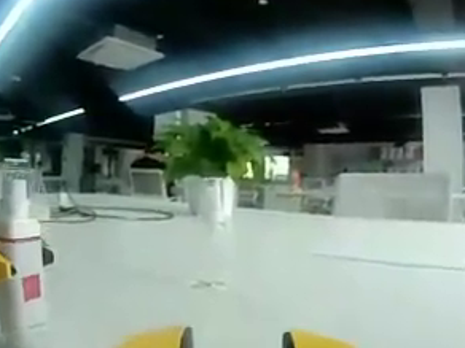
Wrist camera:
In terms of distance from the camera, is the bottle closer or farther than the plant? Closer
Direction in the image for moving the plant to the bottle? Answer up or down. Down
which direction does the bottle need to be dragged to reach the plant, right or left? Right
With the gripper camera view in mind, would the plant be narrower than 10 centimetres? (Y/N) N
